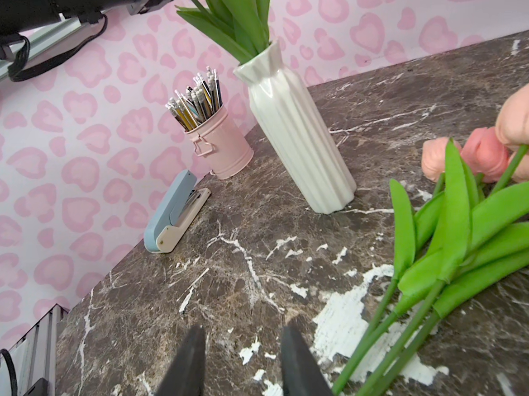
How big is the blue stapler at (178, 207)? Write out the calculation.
Actual span ≈ 14.7 cm
Endpoints: (150, 252), (197, 179)
Span in the image = √((197 − 150)² + (252 − 179)²) = 87 px
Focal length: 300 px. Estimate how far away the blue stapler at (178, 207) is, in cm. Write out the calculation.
Distance = focal length × actual span / span in the image = 300 × 14.7 / 87 = 50.7 cm
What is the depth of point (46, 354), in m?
0.49
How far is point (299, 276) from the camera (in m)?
0.30
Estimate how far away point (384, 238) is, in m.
0.28
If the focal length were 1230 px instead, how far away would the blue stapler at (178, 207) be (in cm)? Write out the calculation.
Distance = focal length × actual span / span in the image = 1230 × 14.7 / 87 = 207.8 cm
